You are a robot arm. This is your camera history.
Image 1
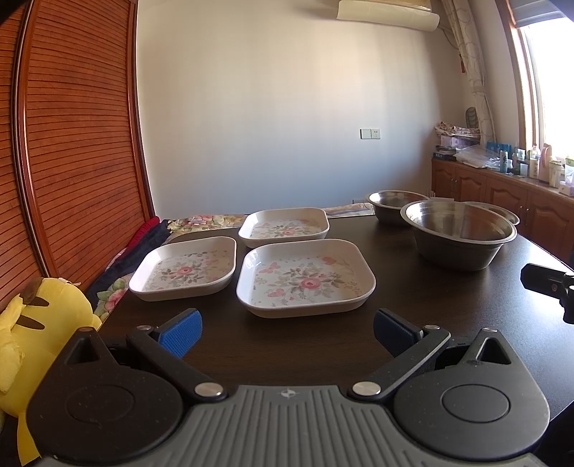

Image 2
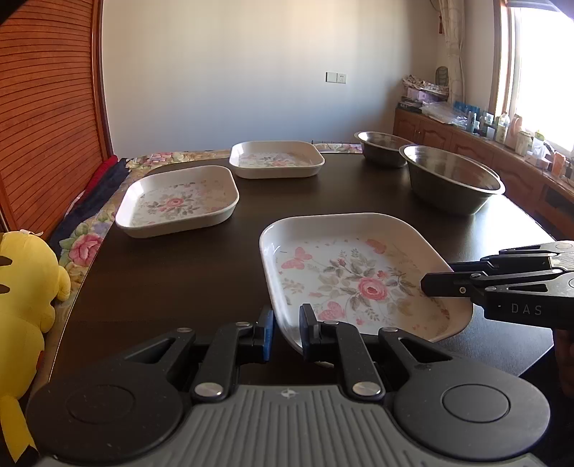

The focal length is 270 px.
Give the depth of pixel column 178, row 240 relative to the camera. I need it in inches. ~9.9 inches
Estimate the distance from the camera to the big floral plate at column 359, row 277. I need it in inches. ~7.9 inches
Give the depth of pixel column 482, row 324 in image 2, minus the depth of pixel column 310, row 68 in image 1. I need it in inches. -59.8 inches
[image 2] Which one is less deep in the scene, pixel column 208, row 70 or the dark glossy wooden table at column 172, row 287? The dark glossy wooden table at column 172, row 287
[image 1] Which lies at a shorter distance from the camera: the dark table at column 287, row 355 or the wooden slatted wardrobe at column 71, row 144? The dark table
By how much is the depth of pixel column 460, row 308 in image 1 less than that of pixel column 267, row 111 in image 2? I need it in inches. 62.2 inches
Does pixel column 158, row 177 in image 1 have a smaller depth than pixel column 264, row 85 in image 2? Nope
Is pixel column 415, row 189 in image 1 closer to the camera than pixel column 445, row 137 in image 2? Nope
